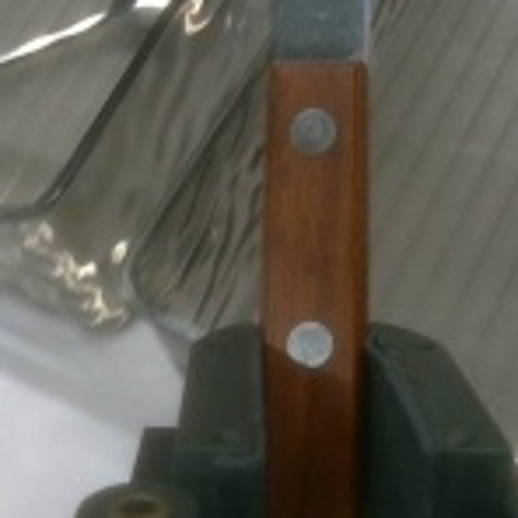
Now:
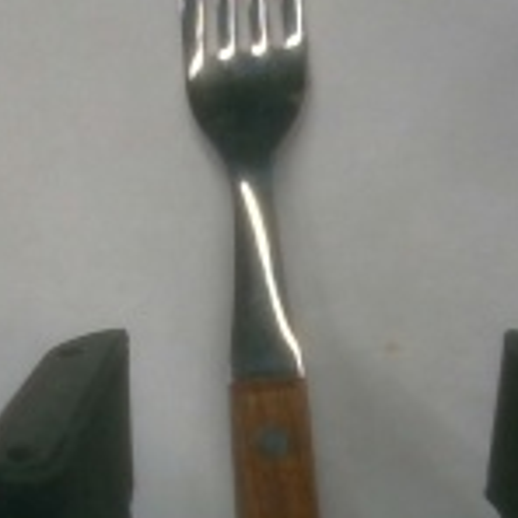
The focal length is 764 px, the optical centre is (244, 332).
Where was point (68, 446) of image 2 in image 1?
on the gripper
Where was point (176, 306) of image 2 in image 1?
out of view
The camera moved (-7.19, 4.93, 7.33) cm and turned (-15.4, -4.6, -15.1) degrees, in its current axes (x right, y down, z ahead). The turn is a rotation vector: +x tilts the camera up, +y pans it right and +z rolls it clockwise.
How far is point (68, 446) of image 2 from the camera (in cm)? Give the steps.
In image 1: it moves with the camera, so can't triangulate
Estimated depth ≈ 7.3 cm
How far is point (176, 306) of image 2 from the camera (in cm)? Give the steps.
In image 1: out of view, so can't triangulate
Estimated depth ≈ 14.7 cm
